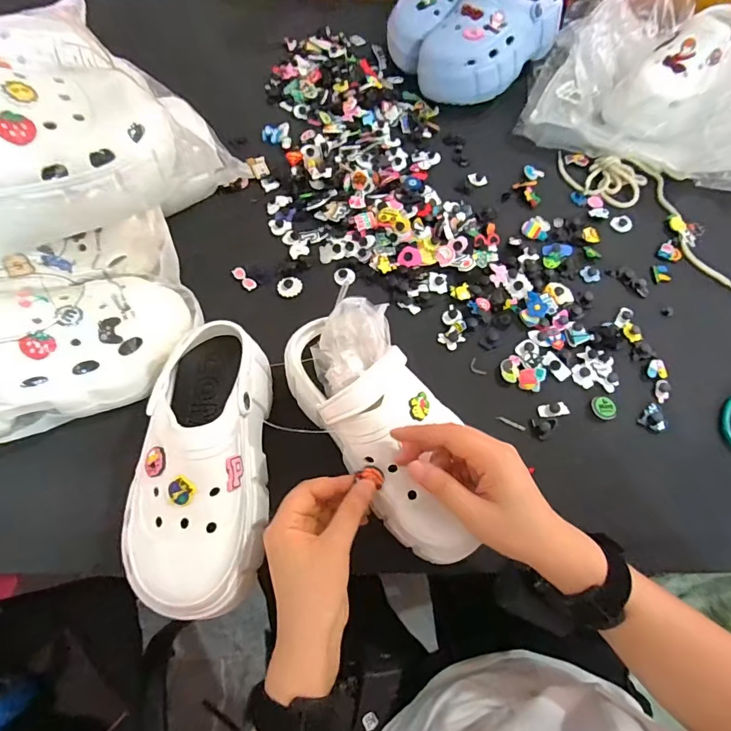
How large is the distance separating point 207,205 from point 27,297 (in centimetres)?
26.2

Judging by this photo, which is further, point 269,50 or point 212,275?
point 269,50

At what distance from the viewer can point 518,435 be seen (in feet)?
1.449

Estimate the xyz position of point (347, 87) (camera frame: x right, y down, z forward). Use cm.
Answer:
(-2.5, -42.7, 68.5)

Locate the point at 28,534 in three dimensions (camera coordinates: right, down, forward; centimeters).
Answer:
(-31.0, 15.7, 42.0)

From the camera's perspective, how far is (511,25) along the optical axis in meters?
0.628

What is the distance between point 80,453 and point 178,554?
19.7cm

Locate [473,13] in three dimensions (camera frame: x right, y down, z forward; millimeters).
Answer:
(157, -502, 626)

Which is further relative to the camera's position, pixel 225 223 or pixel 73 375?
pixel 225 223

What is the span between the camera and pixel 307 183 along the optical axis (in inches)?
23.85

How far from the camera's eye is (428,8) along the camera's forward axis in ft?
2.193

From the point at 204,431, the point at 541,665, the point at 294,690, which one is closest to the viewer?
the point at 294,690

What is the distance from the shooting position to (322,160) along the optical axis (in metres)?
0.623

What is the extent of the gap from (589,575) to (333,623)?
0.182m

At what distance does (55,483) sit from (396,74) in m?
0.754

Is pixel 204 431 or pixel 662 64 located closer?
pixel 204 431

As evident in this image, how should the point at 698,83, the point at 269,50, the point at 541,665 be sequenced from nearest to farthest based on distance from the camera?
the point at 541,665 < the point at 698,83 < the point at 269,50

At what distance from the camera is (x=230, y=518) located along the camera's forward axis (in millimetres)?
337

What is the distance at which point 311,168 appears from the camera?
1.975 feet

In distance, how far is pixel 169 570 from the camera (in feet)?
1.075

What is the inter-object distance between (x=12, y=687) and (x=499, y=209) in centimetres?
94.9

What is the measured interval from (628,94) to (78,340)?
0.758 metres

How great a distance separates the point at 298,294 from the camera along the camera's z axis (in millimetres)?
530
